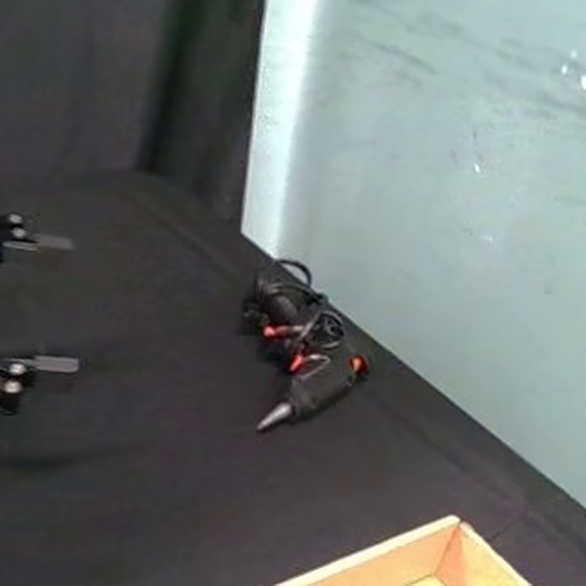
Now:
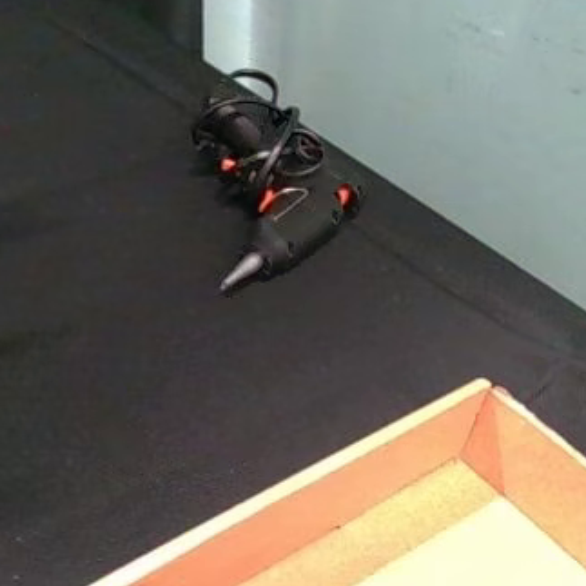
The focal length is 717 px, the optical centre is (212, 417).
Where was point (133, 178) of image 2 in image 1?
[191, 332]
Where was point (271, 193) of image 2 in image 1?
[301, 357]
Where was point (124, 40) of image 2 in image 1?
[185, 217]
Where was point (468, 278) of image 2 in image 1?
[451, 438]
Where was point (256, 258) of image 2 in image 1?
[287, 407]
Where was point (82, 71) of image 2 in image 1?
[152, 240]
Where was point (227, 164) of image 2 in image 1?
[268, 331]
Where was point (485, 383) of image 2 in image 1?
[455, 519]
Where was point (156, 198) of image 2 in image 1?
[209, 350]
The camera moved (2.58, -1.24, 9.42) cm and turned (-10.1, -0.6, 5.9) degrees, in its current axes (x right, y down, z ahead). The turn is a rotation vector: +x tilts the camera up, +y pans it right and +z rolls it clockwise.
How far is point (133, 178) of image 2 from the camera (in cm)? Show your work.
In image 1: (191, 332)
Lens distortion: small
With the camera's turn undone = (191, 332) rotated by (10.1, 0.6, -5.9) degrees = (182, 202)
Parallax in x = 182 − 133 = 49 px
Pixels from centre = 182 − 212 = -30 px
Depth = (focal length × move right − pixels from centre × move ahead) / parallax = (717 × 2.58 − (-30) × 9.42) / 49 = (1849.86 − (-282.6)) / 49 = 2132.46 / 49 = 43.5 cm
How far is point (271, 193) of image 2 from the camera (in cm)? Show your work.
In image 1: (301, 357)
Lens distortion: small
With the camera's turn undone = (301, 357) rotated by (10.1, 0.6, -5.9) degrees = (298, 217)
Parallax in x = 298 − 271 = 27 px
Pixels from centre = 298 − 212 = 86 px
Depth = (focal length × move right − pixels from centre × move ahead) / parallax = (717 × 2.58 − 86 × 9.42) / 27 = (1849.86 − 810.12) / 27 = 1039.74 / 27 = 38.5 cm
